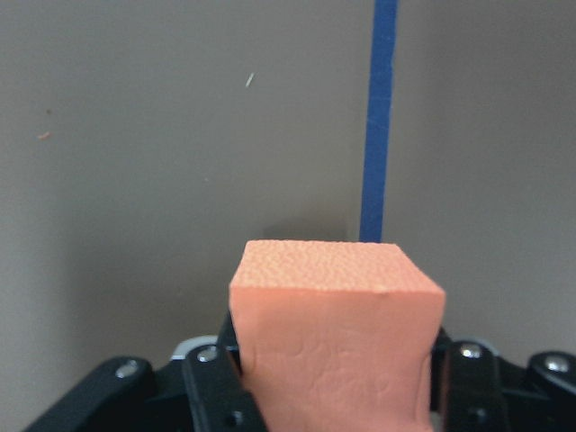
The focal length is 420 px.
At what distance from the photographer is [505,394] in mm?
94

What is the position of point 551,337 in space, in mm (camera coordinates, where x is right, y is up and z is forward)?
(118, -56, 193)

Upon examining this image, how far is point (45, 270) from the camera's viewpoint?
181 mm

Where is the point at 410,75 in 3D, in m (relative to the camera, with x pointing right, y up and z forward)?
(0.048, 0.058, 0.175)

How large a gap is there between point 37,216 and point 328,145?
127 millimetres

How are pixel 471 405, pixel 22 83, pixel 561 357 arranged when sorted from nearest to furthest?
pixel 471 405 → pixel 561 357 → pixel 22 83

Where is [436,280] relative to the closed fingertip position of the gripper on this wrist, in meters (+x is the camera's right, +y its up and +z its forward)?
(0.051, 0.009, 0.028)

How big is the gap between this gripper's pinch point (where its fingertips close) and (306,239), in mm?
37

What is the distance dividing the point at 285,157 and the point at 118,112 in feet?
0.235

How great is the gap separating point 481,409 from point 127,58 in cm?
17.1

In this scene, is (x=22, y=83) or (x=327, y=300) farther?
(x=22, y=83)

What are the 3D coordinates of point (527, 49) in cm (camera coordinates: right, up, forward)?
(9.7, 6.9, 17.5)

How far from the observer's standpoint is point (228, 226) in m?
0.181

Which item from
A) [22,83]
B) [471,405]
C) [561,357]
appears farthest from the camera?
[22,83]

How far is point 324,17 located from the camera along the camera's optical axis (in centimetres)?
17.1

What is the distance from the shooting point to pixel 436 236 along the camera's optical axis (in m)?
0.185

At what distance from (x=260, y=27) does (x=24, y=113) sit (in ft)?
0.339

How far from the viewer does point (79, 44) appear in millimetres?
169

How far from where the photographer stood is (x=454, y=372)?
0.096 meters

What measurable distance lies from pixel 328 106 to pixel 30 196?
13.1 cm

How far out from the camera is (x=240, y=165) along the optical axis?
17.8 centimetres

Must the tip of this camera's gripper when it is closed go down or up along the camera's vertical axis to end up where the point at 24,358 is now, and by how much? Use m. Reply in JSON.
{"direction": "down", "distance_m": 0.026}

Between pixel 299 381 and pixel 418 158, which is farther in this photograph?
pixel 418 158

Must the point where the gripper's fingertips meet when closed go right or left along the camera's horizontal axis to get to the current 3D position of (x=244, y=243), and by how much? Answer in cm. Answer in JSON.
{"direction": "left", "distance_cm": 3.4}

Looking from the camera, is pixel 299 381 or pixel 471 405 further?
pixel 299 381

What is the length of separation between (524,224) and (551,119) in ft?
0.152

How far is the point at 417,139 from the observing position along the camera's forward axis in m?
0.179
